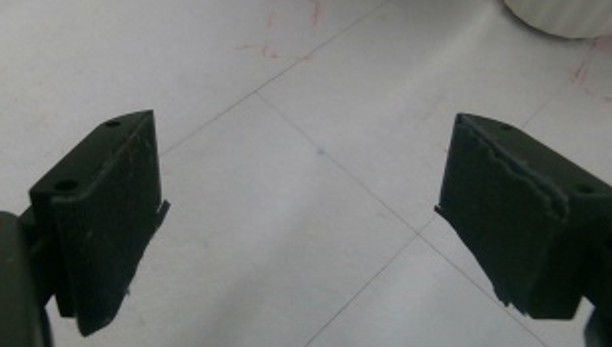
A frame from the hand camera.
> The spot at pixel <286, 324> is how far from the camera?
Approximately 14.3 cm.
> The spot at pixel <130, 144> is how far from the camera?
Approximately 9.1 cm.
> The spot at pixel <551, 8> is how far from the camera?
Approximately 20.6 cm.
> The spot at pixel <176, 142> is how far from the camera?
Approximately 17.7 cm.
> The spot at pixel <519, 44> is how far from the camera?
Approximately 22.0 cm.
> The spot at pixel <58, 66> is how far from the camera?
Approximately 19.4 cm.
